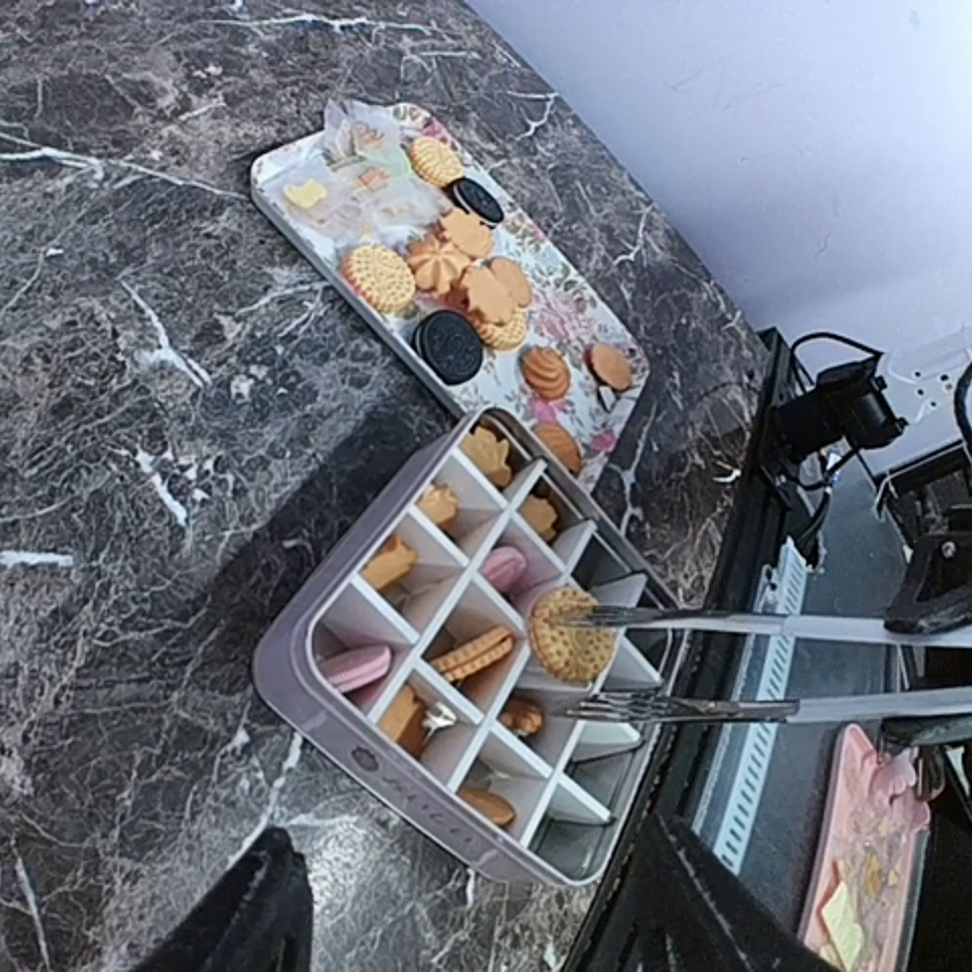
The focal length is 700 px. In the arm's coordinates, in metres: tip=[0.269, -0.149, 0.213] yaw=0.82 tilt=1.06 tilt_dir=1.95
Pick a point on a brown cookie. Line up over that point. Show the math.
Brown cookie: at (545, 369)
Spot straight below the gripper: (162, 824)
Gap right in the picture ≈ 0.206 m
Gap up in the picture ≈ 0.297 m
Picture right, in the arm's axes = (cos(yaw), sin(yaw)) = (cos(0.82), sin(0.82)) = (0.682, 0.731)
Picture up, in the arm's axes = (-sin(yaw), cos(yaw)) = (-0.731, 0.682)
Move = gap right * picture right + gap up * picture up = 0.206 * (0.682, 0.731) + 0.297 * (-0.731, 0.682) = (-0.077, 0.353) m
New position = tip + move = (0.269, -0.149) + (-0.077, 0.353) = (0.192, 0.204) m
Distance to move = sqrt((-0.077)^2 + 0.353^2) = 0.361 m
Already lined up (within 0.02 m)? 0.361 >= 0.02, so no
